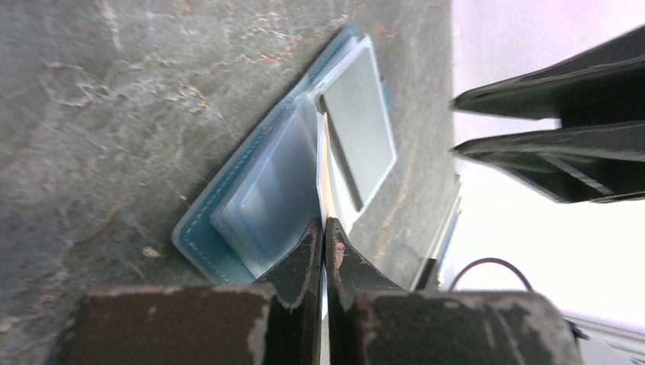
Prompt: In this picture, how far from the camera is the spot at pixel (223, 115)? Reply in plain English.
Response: The depth is 5.0 inches.

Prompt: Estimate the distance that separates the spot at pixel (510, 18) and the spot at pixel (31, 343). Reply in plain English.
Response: ~21.1 inches

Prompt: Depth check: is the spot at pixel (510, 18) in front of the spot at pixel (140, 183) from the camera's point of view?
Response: no

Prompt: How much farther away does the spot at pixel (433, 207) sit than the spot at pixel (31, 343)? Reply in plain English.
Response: I'd say 13.7 inches.

